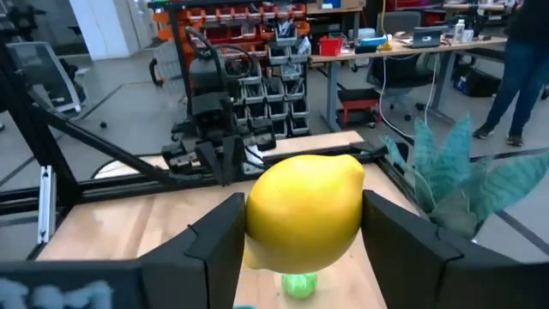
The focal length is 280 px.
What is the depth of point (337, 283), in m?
0.419
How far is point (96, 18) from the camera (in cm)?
424.9
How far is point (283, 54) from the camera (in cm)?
203.8
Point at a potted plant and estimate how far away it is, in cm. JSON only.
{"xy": [464, 190], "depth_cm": 28.7}
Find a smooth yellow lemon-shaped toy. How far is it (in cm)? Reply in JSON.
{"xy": [304, 204], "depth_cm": 9.0}
